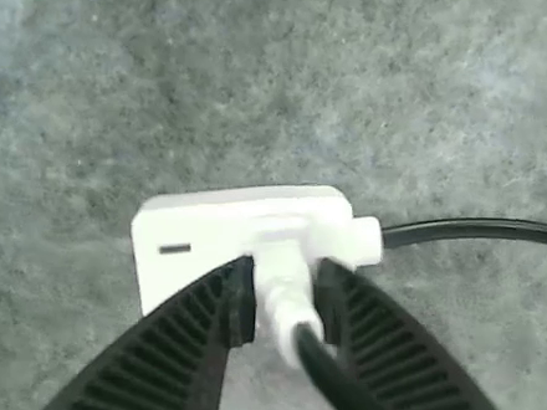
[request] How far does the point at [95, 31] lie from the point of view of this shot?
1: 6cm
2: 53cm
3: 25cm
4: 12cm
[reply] 4
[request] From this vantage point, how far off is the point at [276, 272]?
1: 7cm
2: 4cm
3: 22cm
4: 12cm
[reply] 4
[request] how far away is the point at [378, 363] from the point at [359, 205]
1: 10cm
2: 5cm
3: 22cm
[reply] 2
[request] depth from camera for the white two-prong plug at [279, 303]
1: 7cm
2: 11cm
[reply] 2
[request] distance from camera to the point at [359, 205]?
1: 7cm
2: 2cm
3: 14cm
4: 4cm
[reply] 3
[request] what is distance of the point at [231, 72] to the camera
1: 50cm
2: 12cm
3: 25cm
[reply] 2
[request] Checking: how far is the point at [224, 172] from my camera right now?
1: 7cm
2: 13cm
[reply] 2
